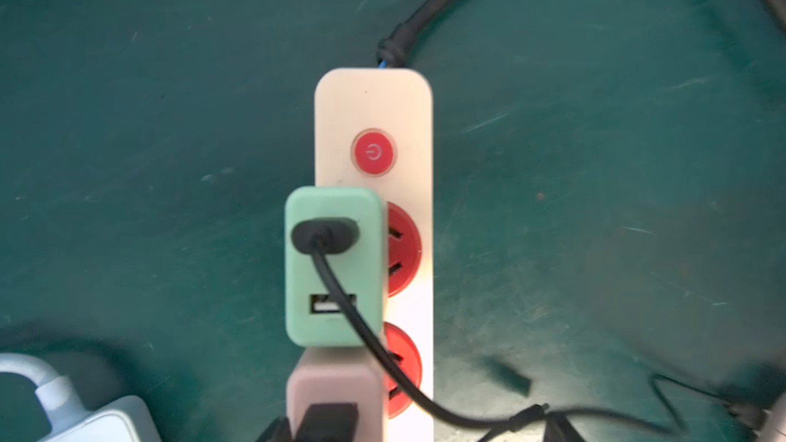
How much do the fingers need to go left or right to get in line with the cream power strip? Roughly is fine.
left: 16 mm
Please report the distance between the lens and the pink charger near 336,385.
(1) 46 mm
(2) 22 mm
(3) 97 mm
3
How do I reposition the tool tip sideways and up or down so it's aimed at the pink charger near 336,385?
(1) right: 21 mm, up: 6 mm
(2) left: 21 mm, up: 6 mm
2
How should the TCP move, along its own three axes, to reach the green charger near 336,265?
(1) right: 21 mm, up: 32 mm, forward: 19 mm
(2) left: 21 mm, up: 32 mm, forward: 19 mm
(3) left: 21 mm, down: 32 mm, forward: 19 mm
(4) right: 21 mm, down: 32 mm, forward: 19 mm
2
